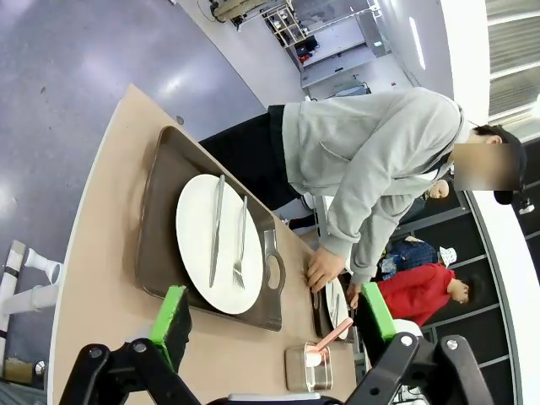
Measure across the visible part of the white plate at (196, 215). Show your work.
True span ≈ 25.1 cm
Edge pixels: (200, 175), (238, 313)
Span in the image = sqrt((238 - 200)^2 + (313 - 175)^2) = 143 px
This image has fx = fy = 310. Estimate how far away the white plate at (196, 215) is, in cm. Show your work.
Depth = focal length * true span / span in the image = 310 * 25.1 / 143 = 54.4 cm
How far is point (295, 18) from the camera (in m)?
4.030
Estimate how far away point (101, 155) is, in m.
0.371
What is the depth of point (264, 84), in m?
3.672
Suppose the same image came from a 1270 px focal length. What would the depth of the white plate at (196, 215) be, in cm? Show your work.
Depth = focal length * true span / span in the image = 1270 * 25.1 / 143 = 222.9 cm
